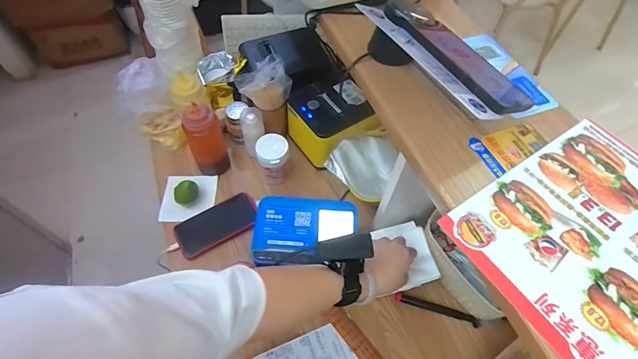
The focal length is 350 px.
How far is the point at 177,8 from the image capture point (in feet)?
2.633

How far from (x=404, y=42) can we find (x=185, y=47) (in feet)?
2.377

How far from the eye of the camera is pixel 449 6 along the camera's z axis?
123.3 centimetres

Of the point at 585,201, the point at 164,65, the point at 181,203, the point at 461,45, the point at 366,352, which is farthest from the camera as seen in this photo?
the point at 164,65

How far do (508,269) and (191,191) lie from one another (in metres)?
0.568

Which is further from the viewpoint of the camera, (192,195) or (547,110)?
(192,195)

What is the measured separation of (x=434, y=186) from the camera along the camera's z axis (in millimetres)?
402

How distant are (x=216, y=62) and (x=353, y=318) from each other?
67.4 centimetres

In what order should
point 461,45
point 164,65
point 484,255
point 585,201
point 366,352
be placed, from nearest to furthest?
point 484,255
point 585,201
point 461,45
point 366,352
point 164,65

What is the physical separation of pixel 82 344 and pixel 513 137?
474 millimetres

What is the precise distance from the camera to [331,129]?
2.312 feet

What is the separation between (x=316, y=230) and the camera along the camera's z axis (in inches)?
23.39

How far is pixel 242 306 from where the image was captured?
1.114 feet

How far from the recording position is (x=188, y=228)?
0.684 metres

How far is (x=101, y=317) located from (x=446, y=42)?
0.460 metres

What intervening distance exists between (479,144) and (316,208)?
0.288m

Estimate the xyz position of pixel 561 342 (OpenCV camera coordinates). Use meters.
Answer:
(0.215, 0.144, 0.315)

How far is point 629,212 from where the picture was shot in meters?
0.386

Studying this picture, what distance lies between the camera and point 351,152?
70.3 cm

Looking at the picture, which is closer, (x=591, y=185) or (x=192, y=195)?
(x=591, y=185)

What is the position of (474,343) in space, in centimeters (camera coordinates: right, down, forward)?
(25.3, 26.6, 57.8)

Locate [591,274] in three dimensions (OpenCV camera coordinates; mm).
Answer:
(267, 93, 346)

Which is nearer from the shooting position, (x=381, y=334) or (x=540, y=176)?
(x=540, y=176)
